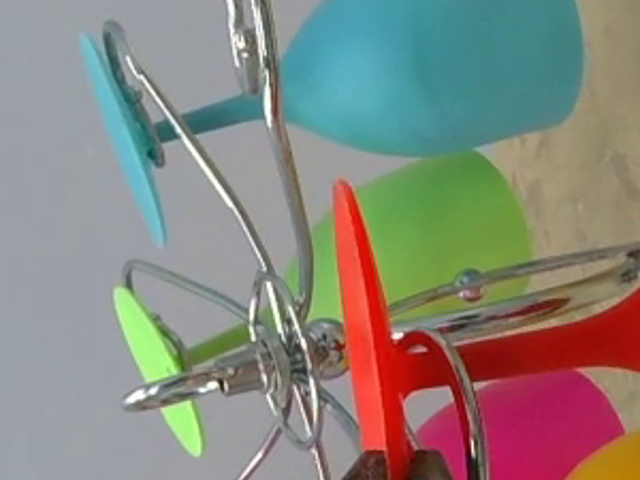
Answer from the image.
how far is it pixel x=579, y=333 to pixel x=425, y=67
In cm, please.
Roughly 16.5 centimetres in a straight line.
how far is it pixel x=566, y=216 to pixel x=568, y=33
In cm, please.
Roughly 32.5 centimetres in a straight line.
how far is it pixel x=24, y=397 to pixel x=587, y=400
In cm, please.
Roughly 40.1 centimetres in a straight line.
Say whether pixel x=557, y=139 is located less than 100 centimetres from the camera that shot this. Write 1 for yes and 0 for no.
1
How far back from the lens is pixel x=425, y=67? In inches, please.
11.7 inches or so.
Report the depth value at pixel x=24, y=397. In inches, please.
Its depth is about 23.2 inches.
